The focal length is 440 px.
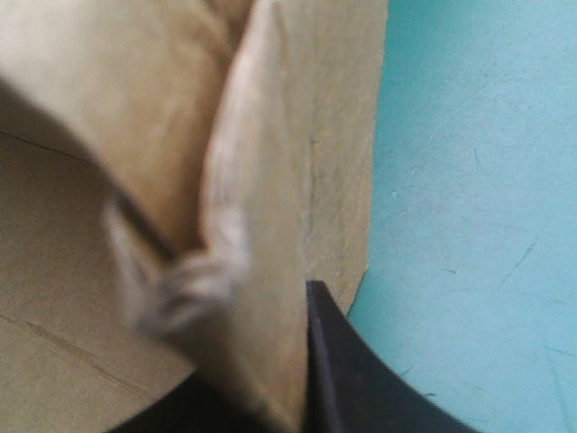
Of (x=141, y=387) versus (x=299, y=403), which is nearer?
(x=299, y=403)

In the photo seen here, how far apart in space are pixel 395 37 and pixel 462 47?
4.1 cm

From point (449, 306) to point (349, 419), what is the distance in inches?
6.37

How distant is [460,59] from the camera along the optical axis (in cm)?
26.8

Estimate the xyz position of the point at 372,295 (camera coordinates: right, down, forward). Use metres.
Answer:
(0.042, 0.049, 0.217)

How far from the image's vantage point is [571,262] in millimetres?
206

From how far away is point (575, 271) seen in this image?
204 millimetres

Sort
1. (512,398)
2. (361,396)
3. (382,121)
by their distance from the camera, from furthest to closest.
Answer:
(382,121), (512,398), (361,396)

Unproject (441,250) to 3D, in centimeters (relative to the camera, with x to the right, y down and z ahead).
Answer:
(7.6, 2.7, 22.0)

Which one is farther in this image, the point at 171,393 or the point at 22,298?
the point at 22,298

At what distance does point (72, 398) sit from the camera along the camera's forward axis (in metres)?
0.22

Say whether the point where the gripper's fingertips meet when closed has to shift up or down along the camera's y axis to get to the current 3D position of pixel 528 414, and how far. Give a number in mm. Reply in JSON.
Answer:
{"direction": "down", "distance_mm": 57}

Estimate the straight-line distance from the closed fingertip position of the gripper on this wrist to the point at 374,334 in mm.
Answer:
101

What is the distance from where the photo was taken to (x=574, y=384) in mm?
184

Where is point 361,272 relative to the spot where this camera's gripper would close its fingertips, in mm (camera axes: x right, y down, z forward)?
(34, 5, 90)

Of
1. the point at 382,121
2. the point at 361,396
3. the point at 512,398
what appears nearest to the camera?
the point at 361,396

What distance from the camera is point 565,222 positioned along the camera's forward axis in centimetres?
21.4

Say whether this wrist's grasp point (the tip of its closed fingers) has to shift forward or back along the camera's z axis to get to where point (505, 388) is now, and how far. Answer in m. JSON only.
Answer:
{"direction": "forward", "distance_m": 0.066}

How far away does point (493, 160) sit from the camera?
9.29 inches

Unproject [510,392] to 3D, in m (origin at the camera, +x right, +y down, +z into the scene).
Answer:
(0.093, 0.082, 0.188)

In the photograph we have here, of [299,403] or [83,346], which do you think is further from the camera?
[83,346]

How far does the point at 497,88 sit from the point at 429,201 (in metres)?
0.08

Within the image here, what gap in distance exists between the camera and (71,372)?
0.739 feet

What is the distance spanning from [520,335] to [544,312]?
0.01 metres

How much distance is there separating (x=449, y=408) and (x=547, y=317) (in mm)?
59

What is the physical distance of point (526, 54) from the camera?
26.0 centimetres

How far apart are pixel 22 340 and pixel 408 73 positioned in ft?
0.86
